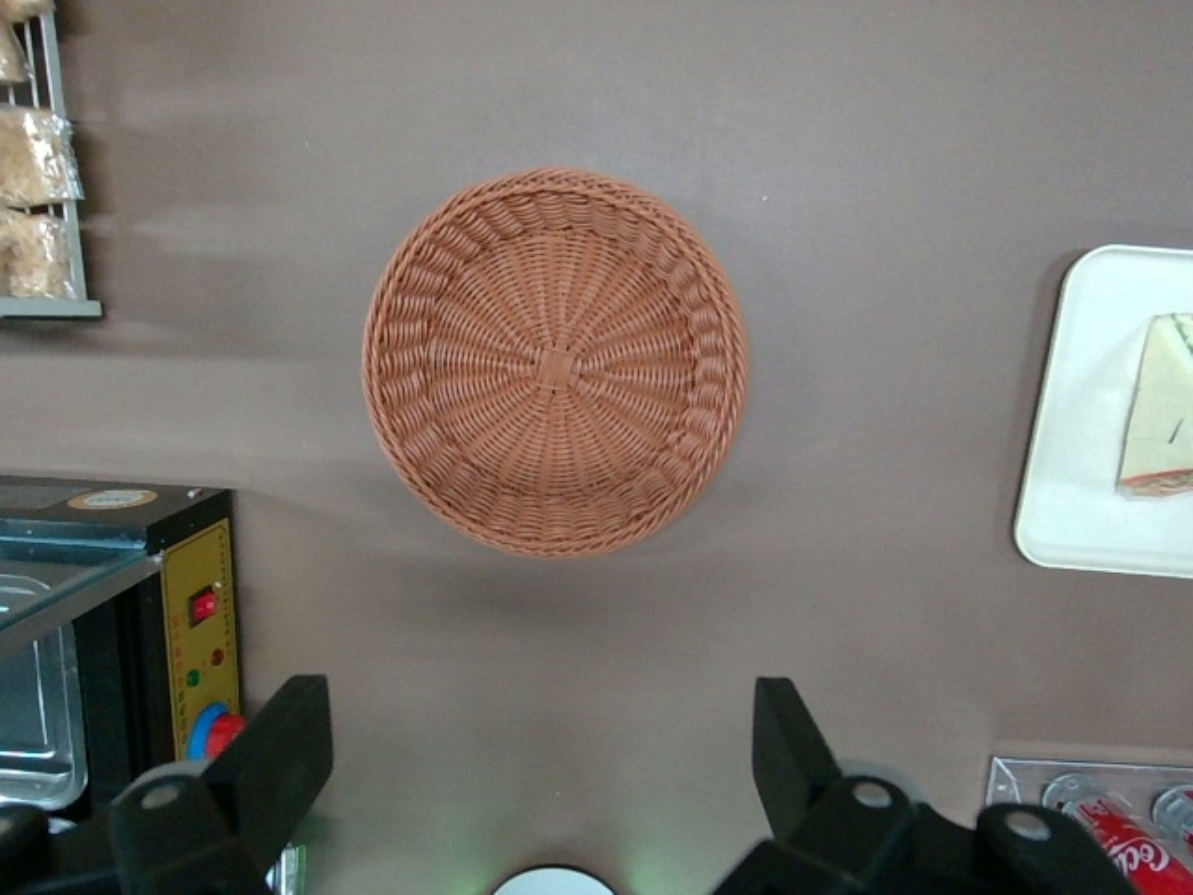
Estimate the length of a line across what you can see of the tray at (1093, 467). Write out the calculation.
Actual size ≈ 26.8 cm
Edges: (1104, 247), (1104, 569)
Apparent size = 569 − 247 = 322 px
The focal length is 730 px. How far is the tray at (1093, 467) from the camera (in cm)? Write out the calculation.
Distance from the camera = focal length × actual size / apparent size = 730 × 26.8 / 322 = 60.8 cm
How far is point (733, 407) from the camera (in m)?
0.548
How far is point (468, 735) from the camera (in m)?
0.673
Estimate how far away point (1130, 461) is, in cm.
59.8
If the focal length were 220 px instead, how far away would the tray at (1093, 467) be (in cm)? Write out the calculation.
Distance from the camera = focal length × actual size / apparent size = 220 × 26.8 / 322 = 18.3 cm
